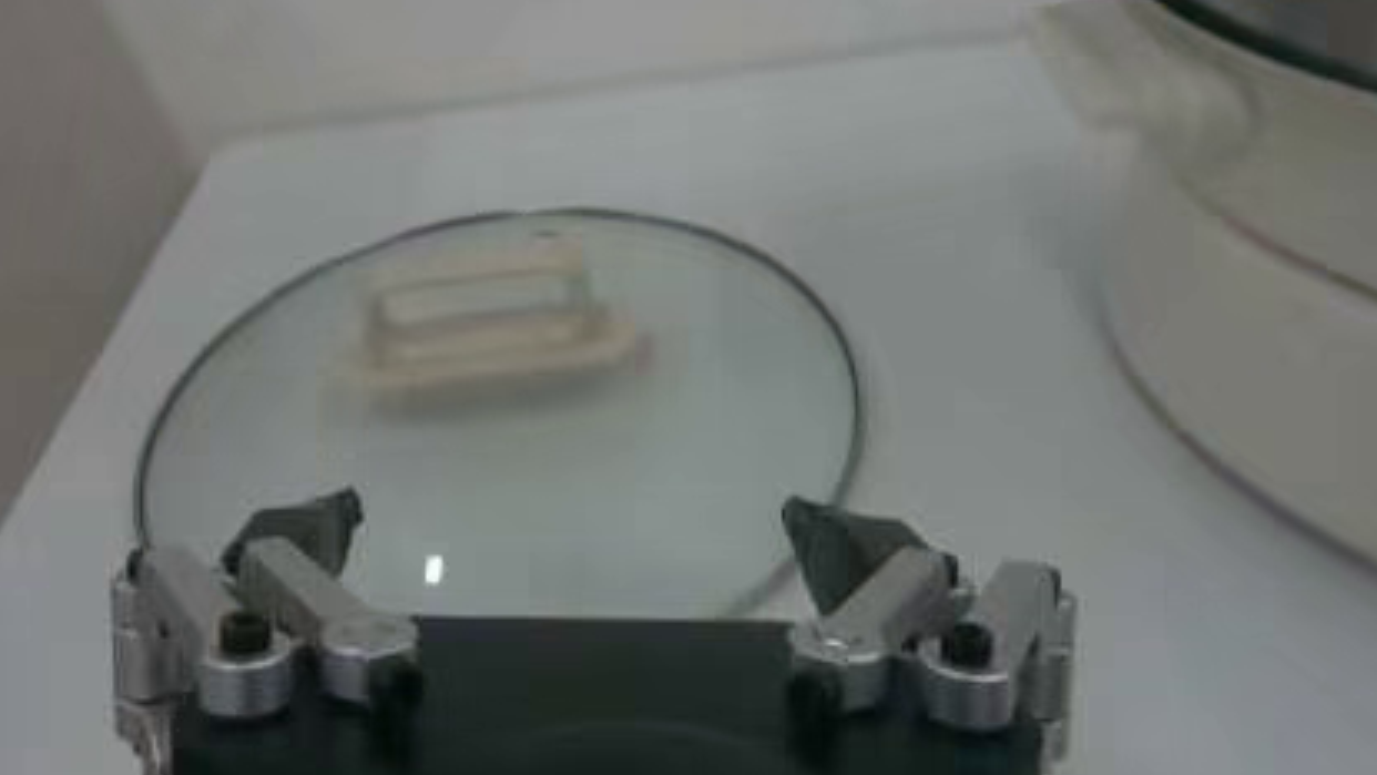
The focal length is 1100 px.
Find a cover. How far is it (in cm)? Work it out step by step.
Pixel: (497, 414)
Endpoints: (162, 407), (857, 417)
Apparent span = √((857 - 162)² + (417 - 407)²) = 695 px
True span ≈ 28.1 cm
Depth = focal length × true span / apparent span = 1100 × 28.1 / 695 = 44.5 cm
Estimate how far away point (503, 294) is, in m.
0.403
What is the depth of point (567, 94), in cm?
66.1
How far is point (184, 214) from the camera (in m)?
0.608
